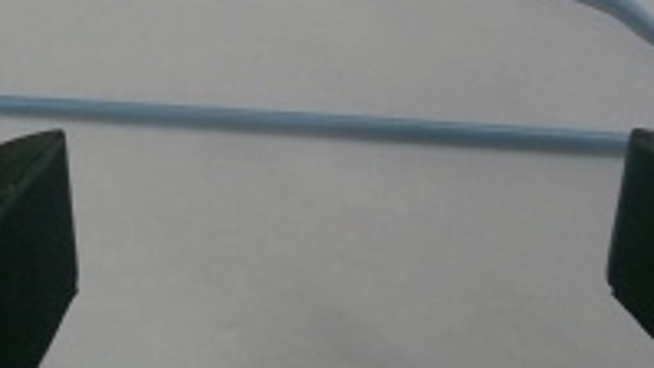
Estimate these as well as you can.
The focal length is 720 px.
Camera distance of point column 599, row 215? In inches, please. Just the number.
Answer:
7.2
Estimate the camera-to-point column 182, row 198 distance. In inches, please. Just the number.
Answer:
7.5
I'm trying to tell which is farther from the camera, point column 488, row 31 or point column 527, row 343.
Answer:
point column 488, row 31
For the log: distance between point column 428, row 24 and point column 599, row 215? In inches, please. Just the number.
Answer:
2.9
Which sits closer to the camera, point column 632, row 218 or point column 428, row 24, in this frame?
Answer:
point column 632, row 218
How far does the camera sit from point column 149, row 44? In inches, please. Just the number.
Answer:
8.5
